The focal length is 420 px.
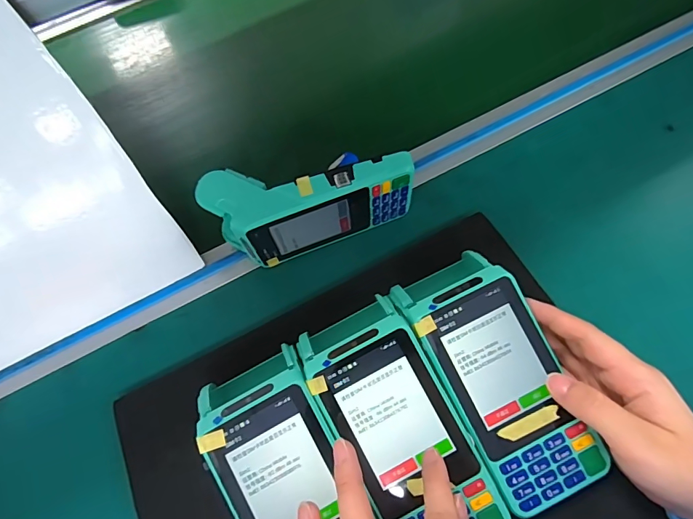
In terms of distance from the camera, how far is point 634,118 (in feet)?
1.339

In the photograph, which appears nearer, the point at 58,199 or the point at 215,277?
the point at 215,277

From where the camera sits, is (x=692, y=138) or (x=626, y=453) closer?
(x=626, y=453)

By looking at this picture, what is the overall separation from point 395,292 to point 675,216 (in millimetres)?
275

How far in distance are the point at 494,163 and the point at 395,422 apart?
0.874 ft

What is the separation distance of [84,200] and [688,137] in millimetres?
827

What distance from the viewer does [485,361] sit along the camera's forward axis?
271 millimetres

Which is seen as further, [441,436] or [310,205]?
[310,205]

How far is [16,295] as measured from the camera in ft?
1.968

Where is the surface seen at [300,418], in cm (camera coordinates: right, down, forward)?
(-2.9, 10.1, 26.0)

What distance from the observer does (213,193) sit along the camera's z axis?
320 millimetres

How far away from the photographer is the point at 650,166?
39.2cm

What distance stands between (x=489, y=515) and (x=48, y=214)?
0.734 m

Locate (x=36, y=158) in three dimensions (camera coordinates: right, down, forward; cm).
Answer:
(-47.2, -15.4, 64.0)

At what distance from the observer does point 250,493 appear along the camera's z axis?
249 mm

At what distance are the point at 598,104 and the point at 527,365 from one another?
0.293m

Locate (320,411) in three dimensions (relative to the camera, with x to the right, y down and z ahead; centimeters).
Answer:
(-1.7, 9.7, 26.1)

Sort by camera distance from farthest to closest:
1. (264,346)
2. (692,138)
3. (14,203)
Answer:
(14,203) > (692,138) > (264,346)

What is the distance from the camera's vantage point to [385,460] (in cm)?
25.6

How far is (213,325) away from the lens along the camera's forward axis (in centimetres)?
37.4

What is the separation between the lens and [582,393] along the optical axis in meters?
0.244

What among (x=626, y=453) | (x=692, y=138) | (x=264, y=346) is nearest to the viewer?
(x=626, y=453)

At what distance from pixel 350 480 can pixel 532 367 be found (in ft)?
0.465
